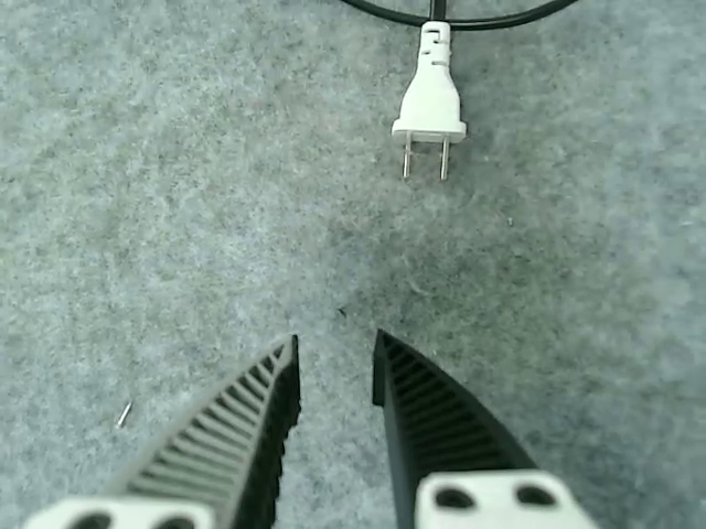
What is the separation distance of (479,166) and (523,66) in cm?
3.0

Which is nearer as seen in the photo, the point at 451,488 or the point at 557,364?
the point at 451,488

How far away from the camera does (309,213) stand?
0.474 ft

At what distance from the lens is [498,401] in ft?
0.450

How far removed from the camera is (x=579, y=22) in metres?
0.139

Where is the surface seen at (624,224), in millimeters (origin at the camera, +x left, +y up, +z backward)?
(-78, 10, -140)

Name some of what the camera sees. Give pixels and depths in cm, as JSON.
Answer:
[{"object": "two-prong plug", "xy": [430, 105], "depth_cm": 13.3}]

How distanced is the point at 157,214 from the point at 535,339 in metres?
0.113

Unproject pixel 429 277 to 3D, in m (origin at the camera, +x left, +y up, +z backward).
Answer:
(-0.025, -0.005, -0.141)

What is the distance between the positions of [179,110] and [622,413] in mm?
150

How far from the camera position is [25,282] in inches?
5.88

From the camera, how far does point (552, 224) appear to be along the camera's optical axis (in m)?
0.141

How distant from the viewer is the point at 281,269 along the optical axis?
0.144 metres

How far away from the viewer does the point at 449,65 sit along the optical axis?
0.135 metres

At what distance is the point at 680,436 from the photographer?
0.134 m

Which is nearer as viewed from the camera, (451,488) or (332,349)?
(451,488)

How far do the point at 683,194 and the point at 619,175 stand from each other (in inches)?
0.71
